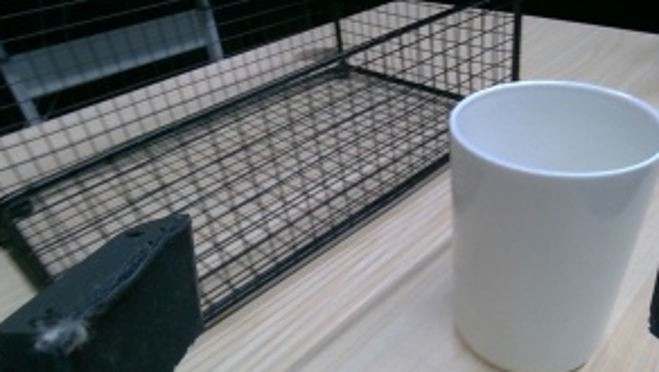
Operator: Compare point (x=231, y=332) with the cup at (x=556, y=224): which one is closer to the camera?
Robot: The cup at (x=556, y=224) is nearer the lens.
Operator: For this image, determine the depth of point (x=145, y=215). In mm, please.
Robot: Approximately 323 millimeters.
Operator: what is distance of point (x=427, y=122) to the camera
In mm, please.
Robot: Somewhere near 387 millimeters.
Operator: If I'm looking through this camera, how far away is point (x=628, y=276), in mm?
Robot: Maybe 227 millimeters.
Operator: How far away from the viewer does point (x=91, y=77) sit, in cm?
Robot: 195.4 centimeters from the camera.
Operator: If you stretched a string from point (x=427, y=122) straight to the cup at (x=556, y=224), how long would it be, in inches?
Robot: My estimate is 10.0 inches.
